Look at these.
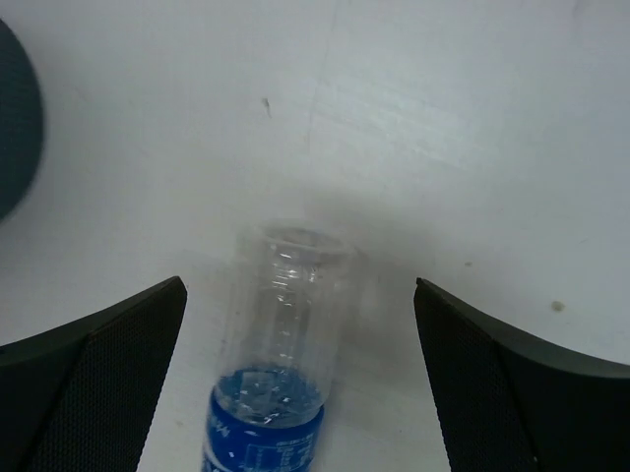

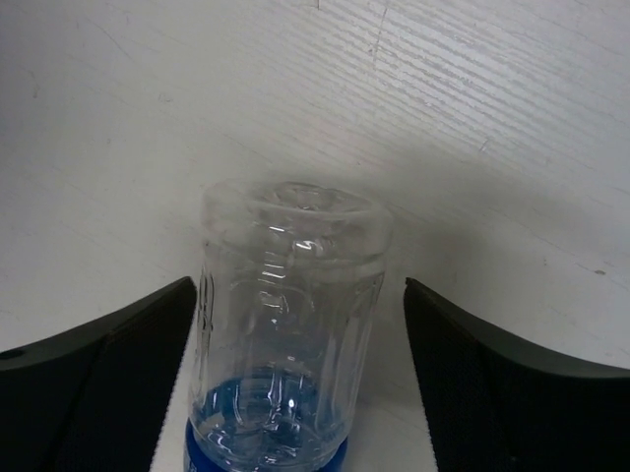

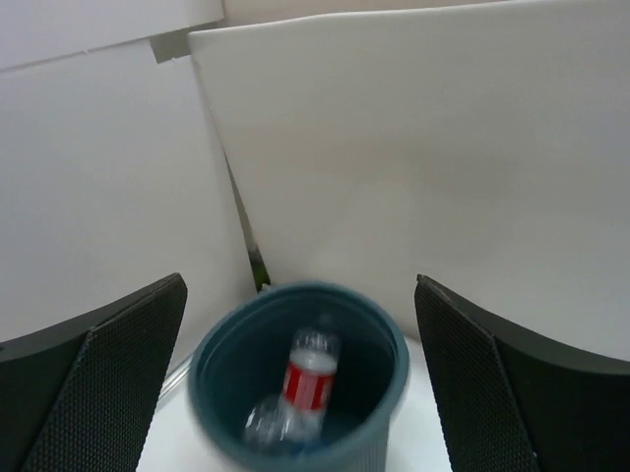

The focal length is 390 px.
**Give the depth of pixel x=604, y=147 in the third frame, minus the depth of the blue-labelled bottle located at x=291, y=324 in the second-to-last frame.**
0.211 m

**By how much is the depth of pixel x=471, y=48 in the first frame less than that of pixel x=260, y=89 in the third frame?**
0.361 m

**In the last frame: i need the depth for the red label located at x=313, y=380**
approximately 0.460 m

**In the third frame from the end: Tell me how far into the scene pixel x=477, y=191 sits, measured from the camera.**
approximately 0.224 m

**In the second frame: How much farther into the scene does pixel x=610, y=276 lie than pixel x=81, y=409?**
approximately 0.068 m

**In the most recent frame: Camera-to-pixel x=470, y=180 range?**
approximately 0.465 m

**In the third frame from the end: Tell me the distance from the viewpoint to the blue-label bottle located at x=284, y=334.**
approximately 0.253 m

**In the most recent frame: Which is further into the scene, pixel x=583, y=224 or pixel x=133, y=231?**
pixel x=133, y=231

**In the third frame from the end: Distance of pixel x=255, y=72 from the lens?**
approximately 0.235 m

